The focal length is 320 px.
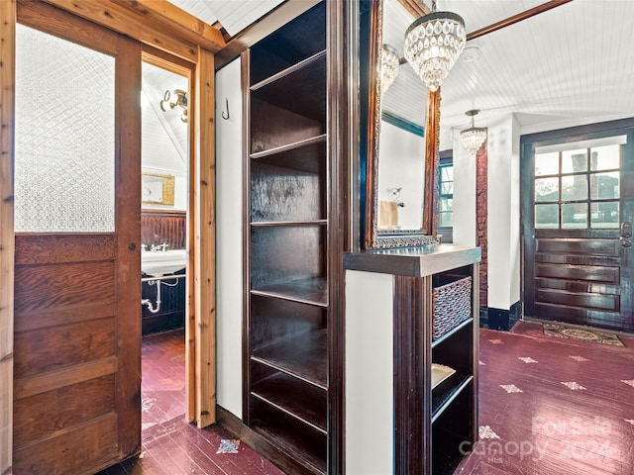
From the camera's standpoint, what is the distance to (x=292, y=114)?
6.66ft

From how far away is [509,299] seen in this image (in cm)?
379

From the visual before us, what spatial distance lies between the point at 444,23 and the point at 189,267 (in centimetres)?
189

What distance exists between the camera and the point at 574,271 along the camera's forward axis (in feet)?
13.0

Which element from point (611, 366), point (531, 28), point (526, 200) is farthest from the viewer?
point (526, 200)

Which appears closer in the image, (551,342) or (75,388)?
(75,388)

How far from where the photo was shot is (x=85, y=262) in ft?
4.98

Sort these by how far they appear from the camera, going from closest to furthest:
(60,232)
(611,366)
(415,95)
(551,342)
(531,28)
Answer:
(60,232)
(415,95)
(531,28)
(611,366)
(551,342)

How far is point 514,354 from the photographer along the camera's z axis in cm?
303

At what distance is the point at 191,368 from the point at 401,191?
1.63 m

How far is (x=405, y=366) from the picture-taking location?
116 cm

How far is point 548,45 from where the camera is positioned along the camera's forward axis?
7.73 ft

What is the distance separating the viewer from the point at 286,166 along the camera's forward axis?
1962 mm

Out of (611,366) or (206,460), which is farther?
(611,366)

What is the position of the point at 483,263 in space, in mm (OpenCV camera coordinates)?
(2080, 327, 3973)

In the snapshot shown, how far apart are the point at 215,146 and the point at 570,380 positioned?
315 centimetres

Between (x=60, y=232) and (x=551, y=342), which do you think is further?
(x=551, y=342)

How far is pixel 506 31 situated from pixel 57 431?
3.45 meters

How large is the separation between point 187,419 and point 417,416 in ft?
4.96

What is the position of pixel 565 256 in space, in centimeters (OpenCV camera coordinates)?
(312, 24, 401)

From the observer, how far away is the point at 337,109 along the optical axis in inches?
52.4

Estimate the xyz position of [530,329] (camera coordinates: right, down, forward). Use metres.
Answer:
(2.57, 1.10, 3.84)

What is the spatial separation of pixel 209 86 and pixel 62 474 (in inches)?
83.6
